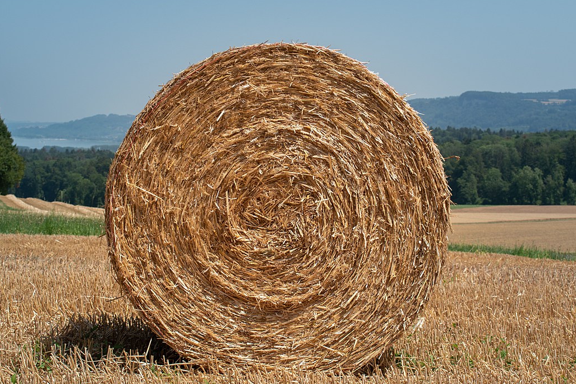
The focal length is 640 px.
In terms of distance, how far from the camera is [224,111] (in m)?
4.49

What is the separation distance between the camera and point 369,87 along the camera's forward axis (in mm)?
4567

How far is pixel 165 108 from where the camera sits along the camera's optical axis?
4.40 metres

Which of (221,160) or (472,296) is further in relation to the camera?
(472,296)

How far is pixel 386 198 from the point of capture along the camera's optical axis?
462cm

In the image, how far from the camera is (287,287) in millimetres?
4607

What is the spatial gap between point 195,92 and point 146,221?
3.17ft

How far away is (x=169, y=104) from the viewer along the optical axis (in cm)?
440

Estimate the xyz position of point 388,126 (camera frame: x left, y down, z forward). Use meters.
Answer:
(-0.73, -0.48, 4.62)

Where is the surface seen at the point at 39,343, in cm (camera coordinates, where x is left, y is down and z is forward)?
(195, 119, 501)

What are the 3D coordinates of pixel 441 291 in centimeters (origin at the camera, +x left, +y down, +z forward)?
(-187, 121, 779)

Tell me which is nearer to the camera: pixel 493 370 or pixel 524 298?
pixel 493 370

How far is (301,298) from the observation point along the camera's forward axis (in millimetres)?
4577

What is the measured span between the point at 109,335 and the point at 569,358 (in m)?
3.75

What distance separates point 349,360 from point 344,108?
1.83 meters

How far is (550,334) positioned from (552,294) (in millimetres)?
2071

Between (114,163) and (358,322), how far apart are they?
207 cm

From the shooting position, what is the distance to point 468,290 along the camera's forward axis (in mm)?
7957

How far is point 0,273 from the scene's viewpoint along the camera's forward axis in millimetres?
7611

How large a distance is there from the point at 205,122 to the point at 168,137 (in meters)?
0.28
